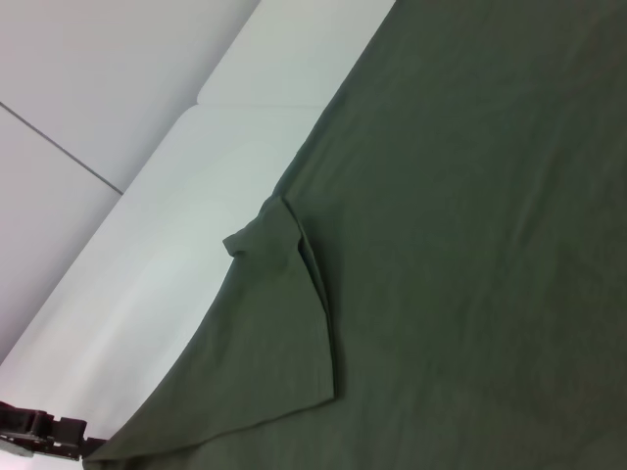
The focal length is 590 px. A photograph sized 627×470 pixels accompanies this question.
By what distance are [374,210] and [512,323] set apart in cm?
15.7

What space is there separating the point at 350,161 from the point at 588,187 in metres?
0.212

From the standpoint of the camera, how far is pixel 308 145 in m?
0.572

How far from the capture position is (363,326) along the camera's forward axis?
0.408 meters

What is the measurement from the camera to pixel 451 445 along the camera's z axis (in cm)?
32.6

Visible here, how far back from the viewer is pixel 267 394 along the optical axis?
1.402 feet

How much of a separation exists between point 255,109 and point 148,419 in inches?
14.54

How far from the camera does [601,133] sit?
14.86 inches

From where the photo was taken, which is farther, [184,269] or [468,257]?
[184,269]

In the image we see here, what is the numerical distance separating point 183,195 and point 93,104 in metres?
0.198

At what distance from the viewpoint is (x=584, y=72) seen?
0.414 metres

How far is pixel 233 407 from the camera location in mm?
440

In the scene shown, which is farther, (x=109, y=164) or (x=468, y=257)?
(x=109, y=164)

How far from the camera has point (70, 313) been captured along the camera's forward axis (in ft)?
2.271

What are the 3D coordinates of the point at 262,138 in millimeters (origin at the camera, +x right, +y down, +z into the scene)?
(-62, -107, 647)

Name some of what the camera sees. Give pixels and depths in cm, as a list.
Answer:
- shirt (470, 196): 41.3 cm

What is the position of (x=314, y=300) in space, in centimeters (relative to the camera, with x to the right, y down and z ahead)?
(-0.3, 4.8, 44.4)

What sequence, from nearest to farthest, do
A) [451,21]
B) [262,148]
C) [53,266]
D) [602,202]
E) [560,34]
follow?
[602,202]
[560,34]
[451,21]
[262,148]
[53,266]
